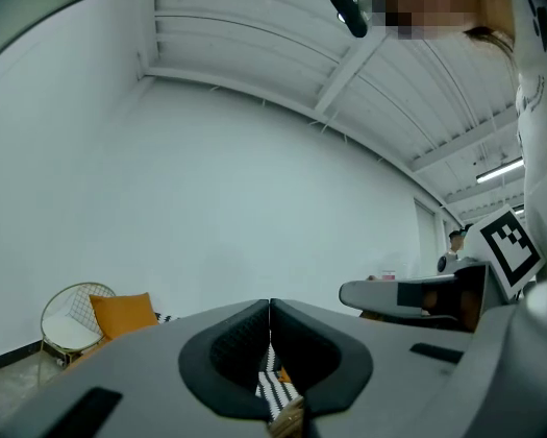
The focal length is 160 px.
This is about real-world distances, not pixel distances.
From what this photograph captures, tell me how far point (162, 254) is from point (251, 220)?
70.8 cm

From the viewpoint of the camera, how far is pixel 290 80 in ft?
4.606

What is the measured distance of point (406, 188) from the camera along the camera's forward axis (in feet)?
7.493

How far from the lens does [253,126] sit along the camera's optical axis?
148.4 cm

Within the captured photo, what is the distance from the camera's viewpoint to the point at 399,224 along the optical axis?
193.1cm

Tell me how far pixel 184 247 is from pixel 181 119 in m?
1.207

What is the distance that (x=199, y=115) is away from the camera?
1.312 meters

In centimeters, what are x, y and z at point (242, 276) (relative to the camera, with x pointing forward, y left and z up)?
(109.4, 22.7, -42.3)

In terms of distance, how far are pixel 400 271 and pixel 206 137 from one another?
9.018 ft

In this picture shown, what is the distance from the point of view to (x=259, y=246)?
3.941ft

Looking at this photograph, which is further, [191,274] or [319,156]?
[319,156]

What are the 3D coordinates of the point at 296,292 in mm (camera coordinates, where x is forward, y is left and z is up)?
(1197, -188, -595)

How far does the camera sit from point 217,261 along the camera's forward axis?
1.066 metres

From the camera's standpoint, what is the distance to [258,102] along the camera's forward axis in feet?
5.280

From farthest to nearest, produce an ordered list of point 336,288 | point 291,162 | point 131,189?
point 291,162
point 336,288
point 131,189

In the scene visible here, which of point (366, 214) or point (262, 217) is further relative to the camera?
point (366, 214)

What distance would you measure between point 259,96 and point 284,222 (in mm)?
1380
